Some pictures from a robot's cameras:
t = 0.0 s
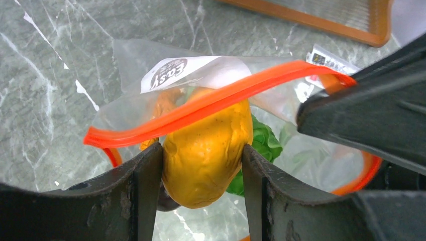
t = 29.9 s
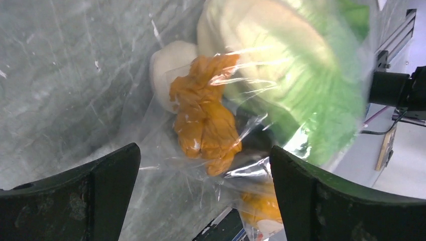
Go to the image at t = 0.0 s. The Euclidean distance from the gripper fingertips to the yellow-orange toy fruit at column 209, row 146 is 2 cm.
